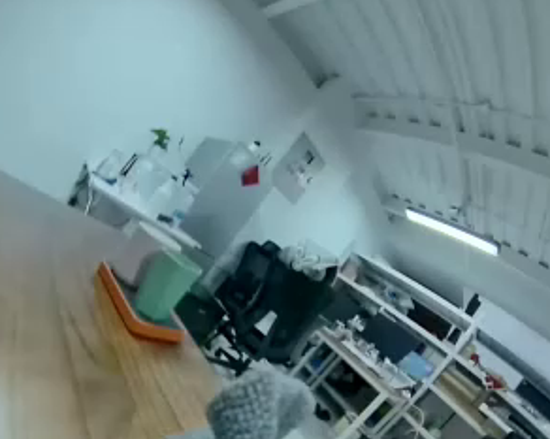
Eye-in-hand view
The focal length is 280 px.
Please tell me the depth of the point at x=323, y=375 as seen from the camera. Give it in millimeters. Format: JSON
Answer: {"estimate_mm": 3141}
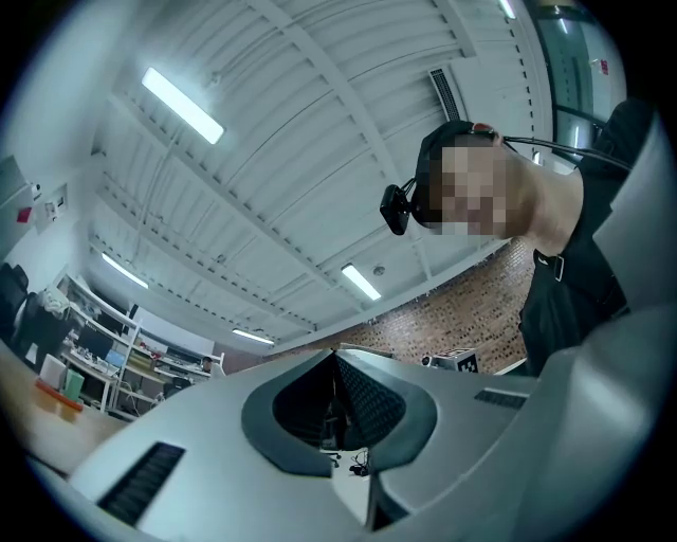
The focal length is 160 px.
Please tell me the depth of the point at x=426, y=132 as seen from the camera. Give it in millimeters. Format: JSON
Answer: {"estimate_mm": 1379}
